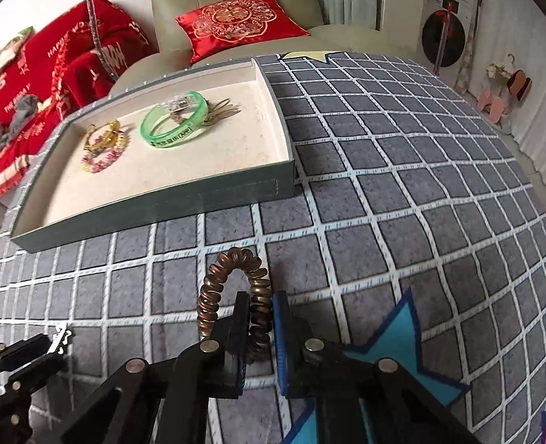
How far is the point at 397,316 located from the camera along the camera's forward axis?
0.121m

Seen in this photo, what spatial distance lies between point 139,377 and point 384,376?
78 mm

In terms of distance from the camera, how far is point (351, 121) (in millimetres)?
220

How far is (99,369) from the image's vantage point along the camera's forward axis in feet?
0.358

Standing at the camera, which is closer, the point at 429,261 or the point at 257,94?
the point at 429,261

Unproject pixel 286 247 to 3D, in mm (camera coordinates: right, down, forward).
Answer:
(8, 16, 151)

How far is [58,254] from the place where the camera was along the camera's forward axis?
0.160 m

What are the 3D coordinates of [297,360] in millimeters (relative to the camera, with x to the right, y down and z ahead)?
(9, 46, 71)

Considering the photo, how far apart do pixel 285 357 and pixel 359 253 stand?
0.302 ft

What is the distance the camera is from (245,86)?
27.1cm

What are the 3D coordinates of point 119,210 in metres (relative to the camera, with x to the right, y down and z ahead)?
(-0.107, -0.010, 0.145)

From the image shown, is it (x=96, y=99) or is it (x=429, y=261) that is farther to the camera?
(x=96, y=99)

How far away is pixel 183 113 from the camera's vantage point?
0.238 m

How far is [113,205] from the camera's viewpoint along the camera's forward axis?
138 mm

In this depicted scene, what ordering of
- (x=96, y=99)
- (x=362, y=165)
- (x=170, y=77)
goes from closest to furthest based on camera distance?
(x=362, y=165)
(x=170, y=77)
(x=96, y=99)

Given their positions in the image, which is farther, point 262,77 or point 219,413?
point 262,77

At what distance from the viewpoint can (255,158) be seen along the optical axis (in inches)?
7.67

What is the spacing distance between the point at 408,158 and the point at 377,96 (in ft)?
0.378

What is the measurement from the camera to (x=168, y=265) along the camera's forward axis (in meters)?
0.149

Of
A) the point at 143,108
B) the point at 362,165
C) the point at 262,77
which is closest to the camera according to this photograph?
the point at 362,165

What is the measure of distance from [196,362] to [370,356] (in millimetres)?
96

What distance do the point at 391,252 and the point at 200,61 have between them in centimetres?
81.0

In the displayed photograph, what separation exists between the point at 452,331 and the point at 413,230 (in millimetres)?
76
